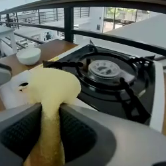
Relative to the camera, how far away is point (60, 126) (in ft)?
0.362

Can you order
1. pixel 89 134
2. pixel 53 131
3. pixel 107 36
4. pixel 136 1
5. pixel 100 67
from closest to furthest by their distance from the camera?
1. pixel 89 134
2. pixel 53 131
3. pixel 100 67
4. pixel 136 1
5. pixel 107 36

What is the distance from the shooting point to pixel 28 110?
86 millimetres

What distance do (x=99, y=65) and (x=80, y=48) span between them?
10.3 cm

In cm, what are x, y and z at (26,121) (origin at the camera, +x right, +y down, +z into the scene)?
(-4.5, 3.6, 7.7)

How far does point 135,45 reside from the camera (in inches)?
18.84

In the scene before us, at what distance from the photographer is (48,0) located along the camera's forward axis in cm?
53.0

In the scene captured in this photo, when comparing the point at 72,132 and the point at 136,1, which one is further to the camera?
the point at 136,1

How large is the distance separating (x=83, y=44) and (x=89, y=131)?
1.006ft

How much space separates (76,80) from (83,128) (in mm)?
60

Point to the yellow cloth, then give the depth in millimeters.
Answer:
(50, 86), 110 millimeters

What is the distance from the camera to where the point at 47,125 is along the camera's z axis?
0.344ft

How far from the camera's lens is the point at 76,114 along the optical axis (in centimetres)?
9.2

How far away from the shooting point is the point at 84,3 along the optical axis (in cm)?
44.2

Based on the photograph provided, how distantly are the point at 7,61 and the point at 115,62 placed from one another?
0.424 meters

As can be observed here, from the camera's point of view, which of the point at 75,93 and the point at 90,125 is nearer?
the point at 90,125

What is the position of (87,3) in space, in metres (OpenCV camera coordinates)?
(0.051, -0.417, 0.435)

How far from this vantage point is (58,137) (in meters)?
0.110
